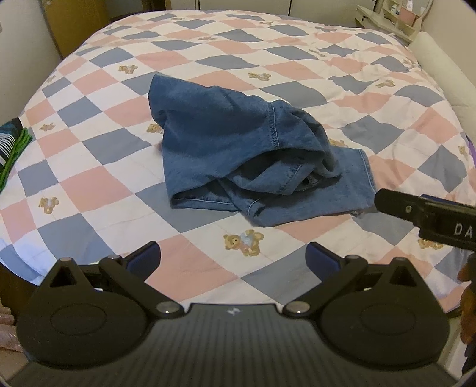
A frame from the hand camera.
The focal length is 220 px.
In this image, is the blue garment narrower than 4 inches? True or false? false
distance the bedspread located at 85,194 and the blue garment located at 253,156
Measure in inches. 15.7 inches
